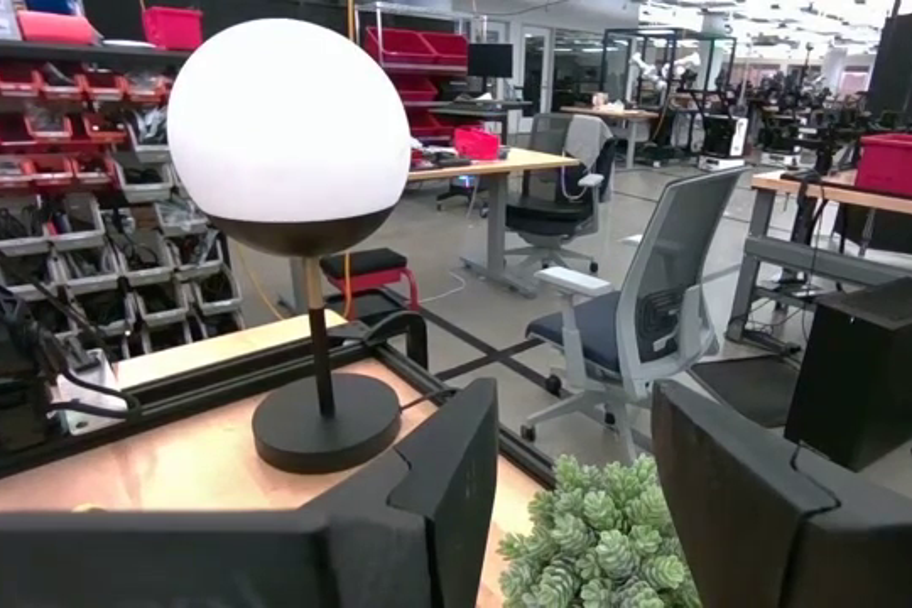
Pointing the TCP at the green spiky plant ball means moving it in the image down.
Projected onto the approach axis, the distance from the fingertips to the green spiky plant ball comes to 5.2 in.
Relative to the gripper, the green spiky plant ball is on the right.
